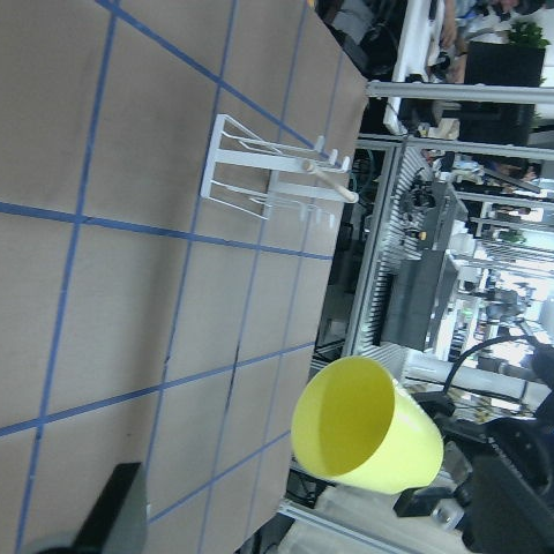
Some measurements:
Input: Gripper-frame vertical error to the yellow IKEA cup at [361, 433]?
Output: 0.055 m down
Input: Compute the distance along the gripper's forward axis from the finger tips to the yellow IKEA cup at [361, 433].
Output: around 0.161 m
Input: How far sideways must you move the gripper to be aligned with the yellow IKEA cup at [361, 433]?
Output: 0.046 m right
